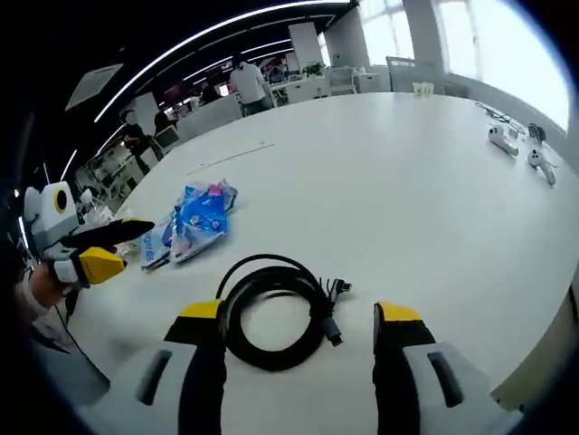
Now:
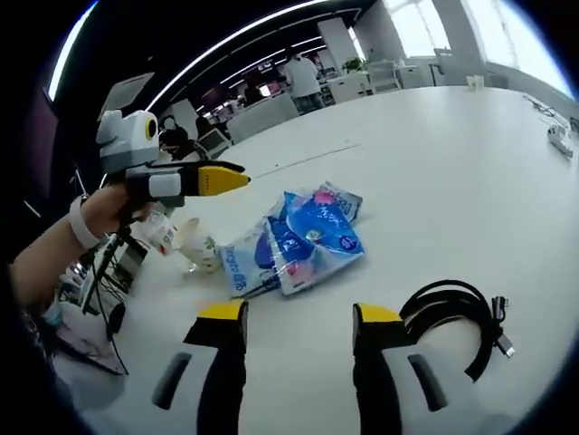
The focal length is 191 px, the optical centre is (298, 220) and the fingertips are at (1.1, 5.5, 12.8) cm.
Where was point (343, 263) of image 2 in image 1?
[209, 240]
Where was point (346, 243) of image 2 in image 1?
[214, 225]
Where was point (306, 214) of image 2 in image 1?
[199, 203]
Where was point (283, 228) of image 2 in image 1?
[179, 215]
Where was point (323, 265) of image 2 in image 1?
[195, 242]
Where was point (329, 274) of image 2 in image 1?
[200, 248]
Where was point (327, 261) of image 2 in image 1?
[196, 238]
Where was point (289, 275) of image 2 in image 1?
[176, 249]
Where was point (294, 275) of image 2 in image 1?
[175, 249]
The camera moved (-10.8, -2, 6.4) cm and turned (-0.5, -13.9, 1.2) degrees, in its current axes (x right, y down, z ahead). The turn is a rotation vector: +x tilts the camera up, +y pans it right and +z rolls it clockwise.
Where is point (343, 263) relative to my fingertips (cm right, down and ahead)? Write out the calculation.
Same point in image 1: (209, 240)
Lens distortion: too large to triangulate
Depth by eye ≈ 19.7 cm
Right of the camera ≈ 4.8 cm
Down from the camera ≈ 4.6 cm
From the fingertips = (right, down, depth) − fingertips = (4.8, 4.6, 19.7) − (1.1, 5.5, 12.8) = (3.7, -0.9, 6.9) cm
Would closing now pinch that exact spot? no
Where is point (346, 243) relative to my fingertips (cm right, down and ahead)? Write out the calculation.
Same point in image 1: (214, 225)
Lens distortion: too large to triangulate
Depth by eye ≈ 20.9 cm
Right of the camera = (x − centre x) × depth / focal length = (346 − 298) × 20.9 / 191 = 5.3 cm
Down from the camera = (y − centre y) × depth / focal length = (243 − 220) × 20.9 / 191 = 2.5 cm
From the fingertips = (right, down, depth) − fingertips = (5.3, 2.5, 20.9) − (1.1, 5.5, 12.8) = (4.2, -3.0, 8.1) cm
Would closing now pinch that exact spot? no
